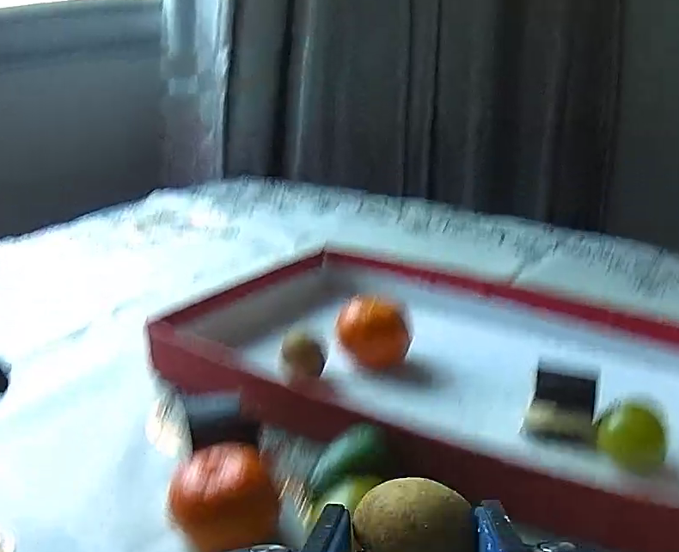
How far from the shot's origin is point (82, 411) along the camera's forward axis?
334 millimetres

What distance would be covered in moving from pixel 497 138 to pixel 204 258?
801mm

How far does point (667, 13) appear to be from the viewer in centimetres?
112.8

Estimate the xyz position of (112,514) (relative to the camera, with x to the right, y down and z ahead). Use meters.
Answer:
(-0.102, 0.100, 0.255)

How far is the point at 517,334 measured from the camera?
0.418 metres

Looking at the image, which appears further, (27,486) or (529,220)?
(529,220)

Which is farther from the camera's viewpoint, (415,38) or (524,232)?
(415,38)

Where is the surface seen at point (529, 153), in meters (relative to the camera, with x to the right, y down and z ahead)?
(0.380, -0.257, 1.259)

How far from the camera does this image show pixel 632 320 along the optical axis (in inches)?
14.98

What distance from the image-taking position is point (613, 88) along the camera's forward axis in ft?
4.151

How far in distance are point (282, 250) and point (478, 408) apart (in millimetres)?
303

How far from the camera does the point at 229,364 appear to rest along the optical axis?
1.032 ft

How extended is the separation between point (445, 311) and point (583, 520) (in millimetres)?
232

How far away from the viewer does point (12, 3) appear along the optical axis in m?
0.890

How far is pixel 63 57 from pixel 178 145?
0.257m

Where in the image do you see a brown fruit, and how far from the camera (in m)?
(411, 530), 0.120 m

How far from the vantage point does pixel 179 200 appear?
780mm

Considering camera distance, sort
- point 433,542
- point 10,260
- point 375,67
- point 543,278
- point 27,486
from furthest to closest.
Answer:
point 375,67, point 10,260, point 543,278, point 27,486, point 433,542
